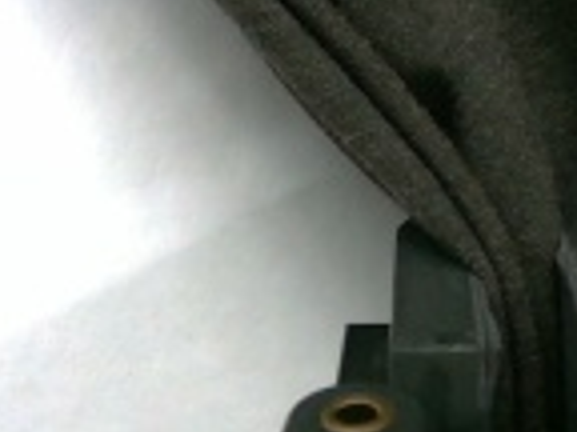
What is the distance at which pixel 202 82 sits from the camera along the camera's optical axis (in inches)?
5.15

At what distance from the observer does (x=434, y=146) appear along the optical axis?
9.4 cm

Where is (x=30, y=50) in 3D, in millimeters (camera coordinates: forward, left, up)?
(131, 36, 24)

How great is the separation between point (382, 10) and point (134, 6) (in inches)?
1.85

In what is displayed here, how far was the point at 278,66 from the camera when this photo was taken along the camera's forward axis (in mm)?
95

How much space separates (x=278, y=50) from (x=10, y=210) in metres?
0.049

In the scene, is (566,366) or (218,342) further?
(218,342)

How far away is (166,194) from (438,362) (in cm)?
6.0

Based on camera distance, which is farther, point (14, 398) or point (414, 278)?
point (14, 398)

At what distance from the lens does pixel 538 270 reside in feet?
0.318

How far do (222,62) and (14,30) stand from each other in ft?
0.096

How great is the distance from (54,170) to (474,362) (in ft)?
0.235

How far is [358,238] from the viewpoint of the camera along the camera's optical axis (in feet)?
0.412

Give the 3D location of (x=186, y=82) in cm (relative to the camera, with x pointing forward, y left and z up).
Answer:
(13.1, 1.4, 2.0)

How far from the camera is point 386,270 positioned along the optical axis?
12.5cm

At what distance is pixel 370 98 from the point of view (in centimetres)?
9.5

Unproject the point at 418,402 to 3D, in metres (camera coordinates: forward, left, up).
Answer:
(0.076, -0.012, -0.017)

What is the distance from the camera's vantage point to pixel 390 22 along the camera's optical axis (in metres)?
0.101

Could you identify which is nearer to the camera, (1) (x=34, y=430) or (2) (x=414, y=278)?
(2) (x=414, y=278)

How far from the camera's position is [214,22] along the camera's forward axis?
0.134 m

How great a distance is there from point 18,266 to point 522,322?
67 millimetres
